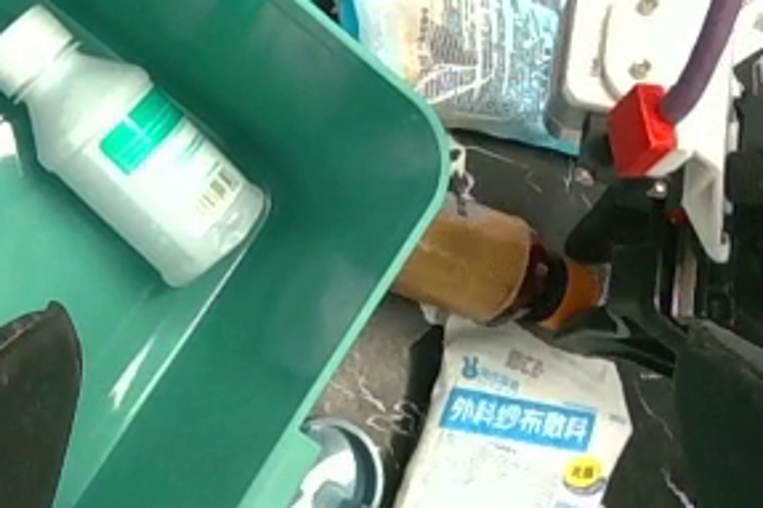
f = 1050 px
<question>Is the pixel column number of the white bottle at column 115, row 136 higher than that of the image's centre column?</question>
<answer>no</answer>
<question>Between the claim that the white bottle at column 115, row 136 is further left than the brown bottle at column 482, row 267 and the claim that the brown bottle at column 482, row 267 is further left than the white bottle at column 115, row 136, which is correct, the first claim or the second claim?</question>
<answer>the first claim</answer>
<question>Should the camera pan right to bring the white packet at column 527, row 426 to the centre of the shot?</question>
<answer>yes</answer>
